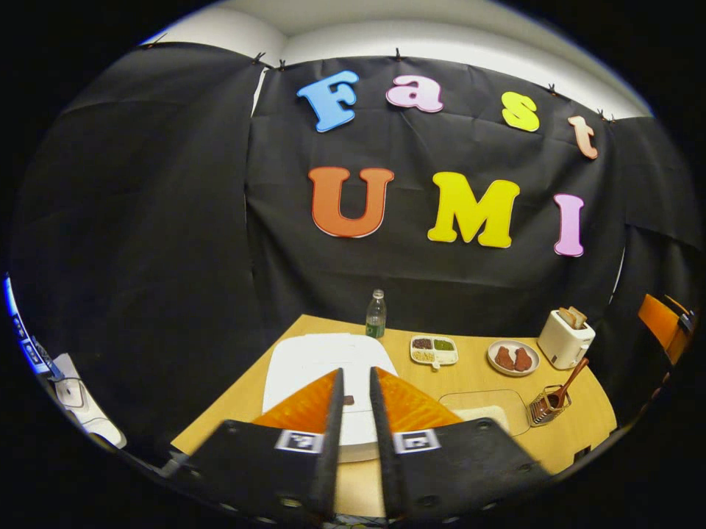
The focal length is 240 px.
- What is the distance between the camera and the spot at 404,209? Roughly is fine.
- 84 cm.
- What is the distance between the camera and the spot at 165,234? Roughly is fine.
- 58 cm.
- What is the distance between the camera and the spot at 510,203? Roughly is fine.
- 72 cm.
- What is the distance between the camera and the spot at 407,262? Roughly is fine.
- 89 cm.
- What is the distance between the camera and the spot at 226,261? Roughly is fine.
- 83 cm.
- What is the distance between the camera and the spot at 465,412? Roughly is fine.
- 40 cm.
